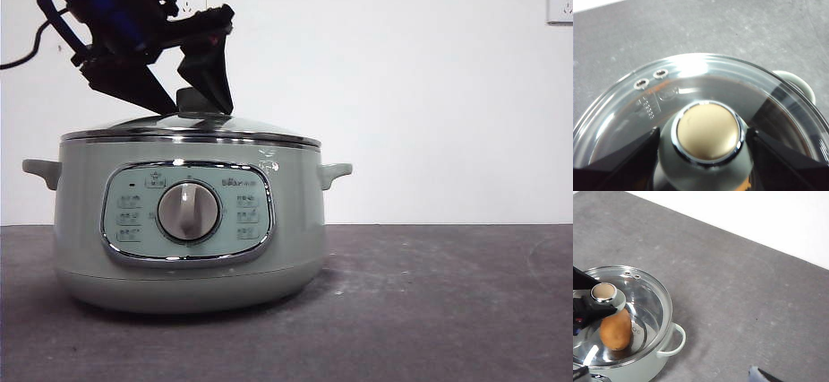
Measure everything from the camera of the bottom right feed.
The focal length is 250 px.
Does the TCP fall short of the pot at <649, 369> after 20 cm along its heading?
yep
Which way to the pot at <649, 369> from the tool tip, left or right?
left
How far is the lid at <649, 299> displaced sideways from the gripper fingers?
left 4.1 cm
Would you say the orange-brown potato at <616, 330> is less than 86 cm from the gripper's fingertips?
yep
